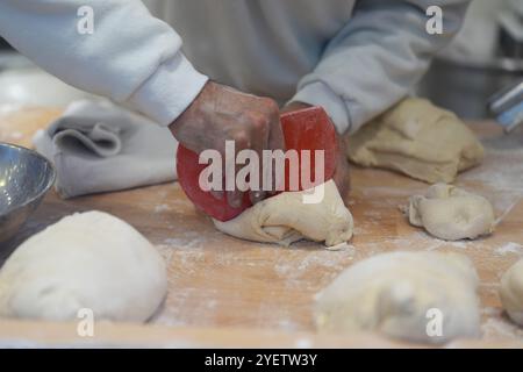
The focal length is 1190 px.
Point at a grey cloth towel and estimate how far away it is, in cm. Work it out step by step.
Location: (106, 149)
Edges: (34, 143), (174, 155)
Size in the image = √((174 - 34)² + (155 - 143)²) = 141 px
True size ≈ 16.0 cm
Distance = focal length × true size / size in the image = 1190 × 16.0 / 141 = 135.0 cm
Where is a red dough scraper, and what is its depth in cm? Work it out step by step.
Location: (295, 138)
Edges: (186, 194), (335, 129)
Size in the image = √((335 - 186)² + (194 - 129)²) = 163 px
True size ≈ 16.4 cm
Distance = focal length × true size / size in the image = 1190 × 16.4 / 163 = 119.7 cm
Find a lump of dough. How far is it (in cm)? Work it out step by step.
Location: (403, 298)
Edges: (316, 302), (475, 294)
Size in the image = √((475 - 316)² + (302 - 294)²) = 159 px
True size ≈ 13.3 cm
Distance = focal length × true size / size in the image = 1190 × 13.3 / 159 = 99.5 cm
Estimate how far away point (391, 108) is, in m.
1.41
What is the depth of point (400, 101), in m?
1.42
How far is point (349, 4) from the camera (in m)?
1.38
